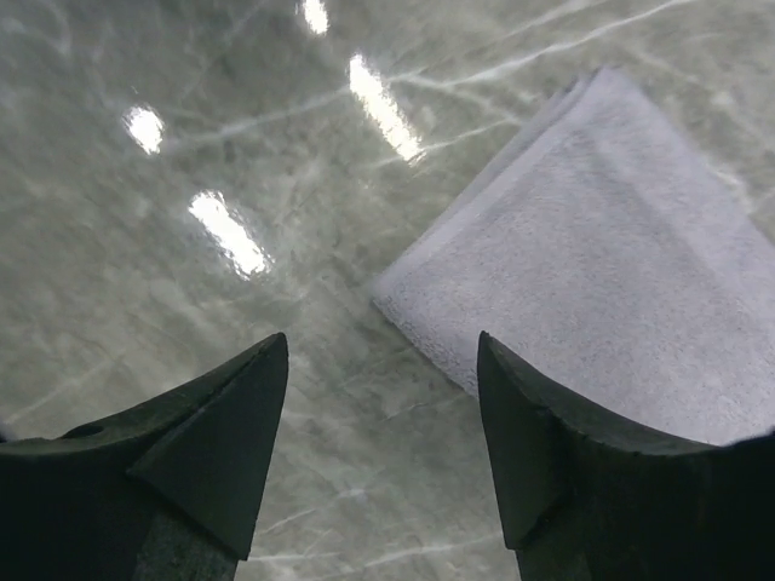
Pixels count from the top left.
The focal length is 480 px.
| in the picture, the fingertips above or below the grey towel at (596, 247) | Below. |
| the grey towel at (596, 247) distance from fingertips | 10.9 centimetres. |
